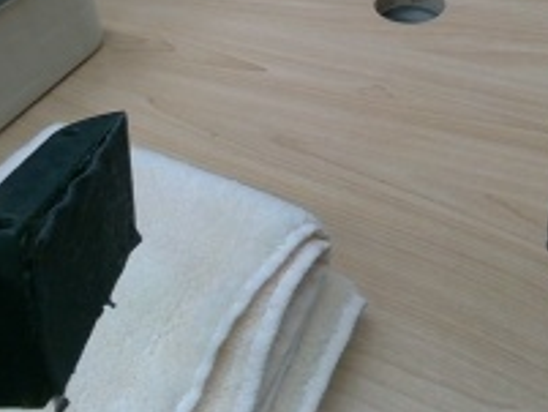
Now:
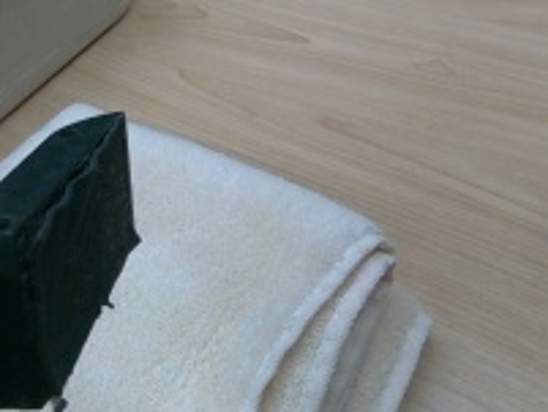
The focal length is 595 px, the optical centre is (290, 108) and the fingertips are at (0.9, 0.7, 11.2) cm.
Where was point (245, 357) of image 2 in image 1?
[202, 326]
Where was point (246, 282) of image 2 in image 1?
[204, 265]
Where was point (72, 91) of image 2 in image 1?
[49, 116]
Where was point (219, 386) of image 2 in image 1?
[181, 350]
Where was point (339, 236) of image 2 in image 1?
[282, 224]
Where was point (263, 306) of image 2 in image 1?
[218, 284]
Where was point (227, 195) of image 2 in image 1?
[188, 194]
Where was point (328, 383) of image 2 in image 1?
[272, 343]
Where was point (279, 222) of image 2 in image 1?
[232, 215]
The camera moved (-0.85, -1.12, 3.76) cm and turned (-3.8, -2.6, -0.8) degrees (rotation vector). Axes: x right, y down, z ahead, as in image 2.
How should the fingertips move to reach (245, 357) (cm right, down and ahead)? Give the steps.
Match in image 1: (202, 326)
Lens distortion: small
With the camera's turn undone = (202, 326) rotated by (3.8, 2.6, 0.8) degrees = (228, 280)
Disparity in y = 280 - 357 = -77 px
Pixels from centre = 280 - 108 = 172 px
Depth = (focal length · move down - pixels from centre · move ahead) / disparity = (595 · (-1.12) - 172 · 3.76) / (-77) = (-666.4 - 646.72) / (-77) = -1313.12 / (-77) = 17.1 cm
Right of the camera = (x - centre x) · depth / focal length = (245 - 290) · 17.1 / 595 = -1.3 cm
Down from the camera = (y - centre y) · depth / focal length = (357 - 108) · 17.1 / 595 = 7.2 cm
Offset = (right, down, depth) - fingertips = (-1.3, 7.2, 17.1) - (0.9, 0.7, 11.2) = (-2.2, 6.5, 5.9) cm
Would the fingertips close on that exact spot? no
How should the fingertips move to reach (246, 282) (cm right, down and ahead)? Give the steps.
Match in image 1: (204, 265)
Lens distortion: small
With the camera's turn undone = (204, 265) rotated by (3.8, 2.6, 0.8) degrees = (231, 222)
Disparity in y = 222 - 282 = -60 px
Pixels from centre = 222 - 108 = 114 px
Depth = (focal length · move down - pixels from centre · move ahead) / disparity = (595 · (-1.12) - 114 · 3.76) / (-60) = (-666.4 - 428.64) / (-60) = -1095.04 / (-60) = 18.3 cm
Right of the camera = (x - centre x) · depth / focal length = (246 - 290) · 18.3 / 595 = -1.4 cm
Down from the camera = (y - centre y) · depth / focal length = (282 - 108) · 18.3 / 595 = 5.4 cm
Offset = (right, down, depth) - fingertips = (-1.4, 5.4, 18.3) - (0.9, 0.7, 11.2) = (-2.3, 4.7, 7.1) cm
Would the fingertips close on that exact spot? no
